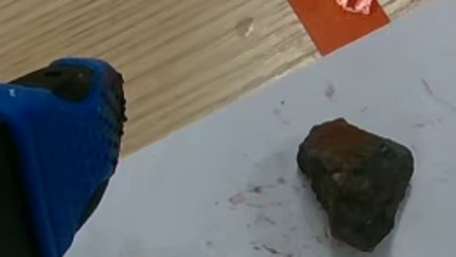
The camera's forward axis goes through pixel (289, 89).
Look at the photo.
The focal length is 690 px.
- Along the camera axes (x right, y down, z forward), how far is the dark brown rock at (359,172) from the camera in each direction? Give signed values in inches.
= (0.6, 0.7, 5.6)
